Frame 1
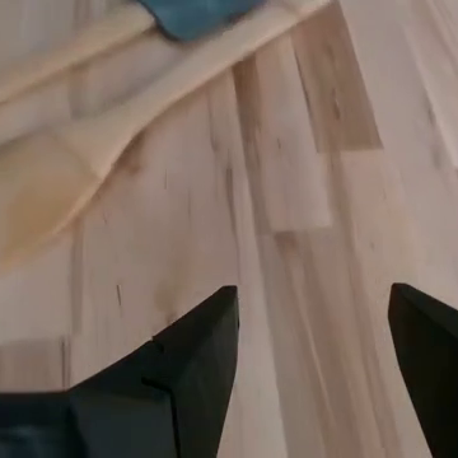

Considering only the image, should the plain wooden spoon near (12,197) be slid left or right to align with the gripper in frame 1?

right

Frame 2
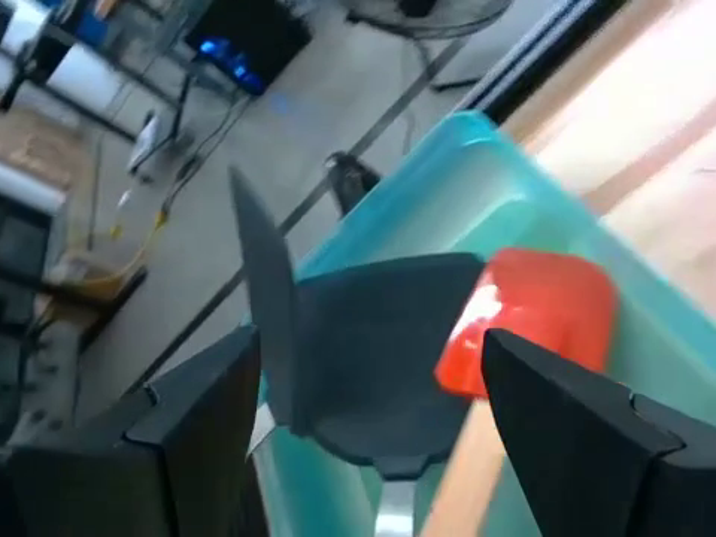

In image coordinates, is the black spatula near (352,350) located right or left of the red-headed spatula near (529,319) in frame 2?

left

